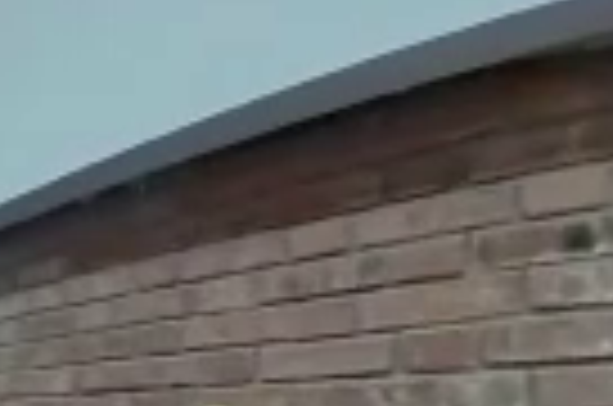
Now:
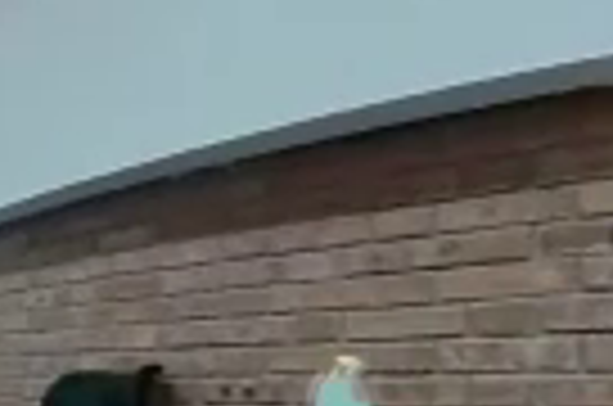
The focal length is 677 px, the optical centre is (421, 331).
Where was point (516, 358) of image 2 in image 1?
[452, 400]
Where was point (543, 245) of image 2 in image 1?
[480, 257]
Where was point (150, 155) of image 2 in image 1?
[48, 176]
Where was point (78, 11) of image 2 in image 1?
out of view
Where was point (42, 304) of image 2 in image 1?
out of view
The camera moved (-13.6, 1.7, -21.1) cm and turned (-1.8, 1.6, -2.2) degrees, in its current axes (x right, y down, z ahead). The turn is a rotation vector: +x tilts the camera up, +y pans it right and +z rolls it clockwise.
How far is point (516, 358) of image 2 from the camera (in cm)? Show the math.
Same point in image 1: (452, 400)
Lens distortion: small
Without the rotation = (452, 400) rotated by (1.8, -1.6, 2.2) degrees = (431, 379)
Shift in x = 431 - 516 = -85 px
Pixels from centre = 431 - 421 = 10 px
Depth = (focal length * move right - pixels from centre * move ahead) / shift = (677 * (-13.6) - 10 * (-21.1)) / (-85) = (-9207.2 - (-211)) / (-85) = -8996.2 / (-85) = 105.8 cm
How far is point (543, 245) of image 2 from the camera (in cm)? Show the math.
Same point in image 1: (480, 257)
Lens distortion: small
Without the rotation = (480, 257) rotated by (1.8, -1.6, 2.2) degrees = (464, 238)
Shift in x = 464 - 543 = -79 px
Pixels from centre = 464 - 421 = 43 px
Depth = (focal length * move right - pixels from centre * move ahead) / shift = (677 * (-13.6) - 43 * (-21.1)) / (-79) = (-9207.2 - (-907.3)) / (-79) = -8299.9 / (-79) = 105.1 cm
